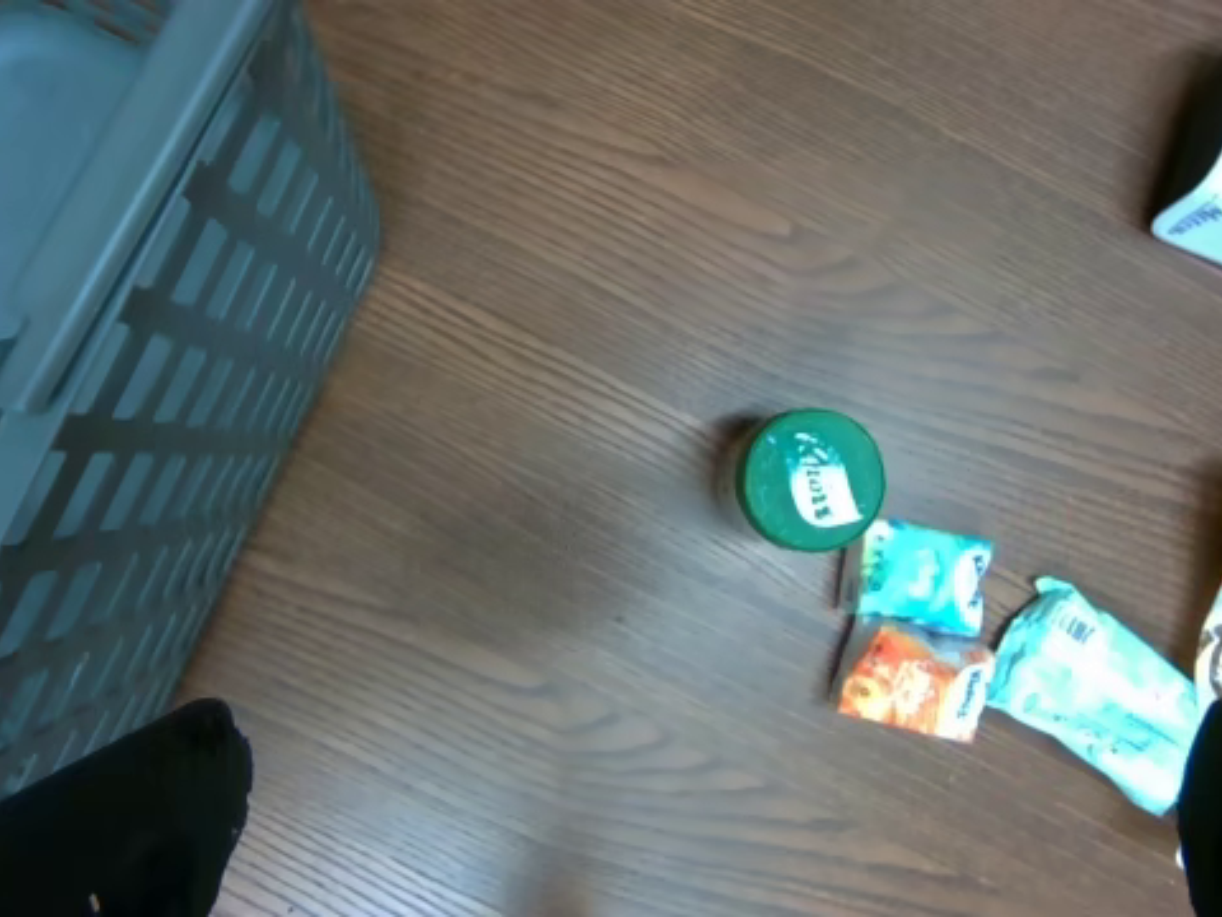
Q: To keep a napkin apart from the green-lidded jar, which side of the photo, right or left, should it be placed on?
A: left
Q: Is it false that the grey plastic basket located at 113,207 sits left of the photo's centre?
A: no
